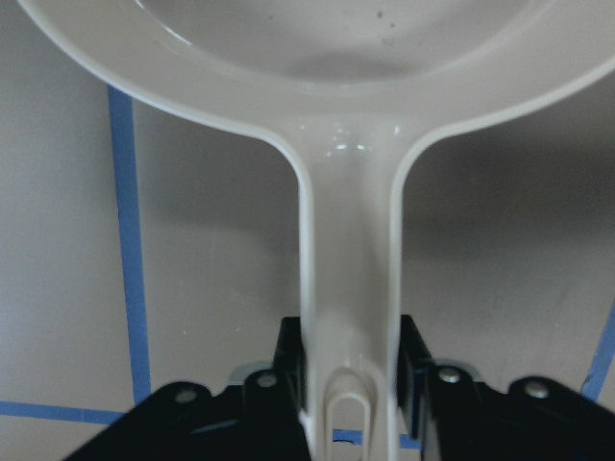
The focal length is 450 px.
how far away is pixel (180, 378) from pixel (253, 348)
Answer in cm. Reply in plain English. I'd say 4.4cm.
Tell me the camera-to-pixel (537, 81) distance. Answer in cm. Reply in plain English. The depth is 15.2cm.
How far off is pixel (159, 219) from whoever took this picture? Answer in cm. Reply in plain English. Approximately 20.4cm.
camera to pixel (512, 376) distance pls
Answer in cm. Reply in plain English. It's 23.2cm away.
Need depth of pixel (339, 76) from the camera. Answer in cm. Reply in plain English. It's roughly 18.4cm from the lens.
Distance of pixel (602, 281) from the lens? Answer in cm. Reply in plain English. Close to 21.2cm.
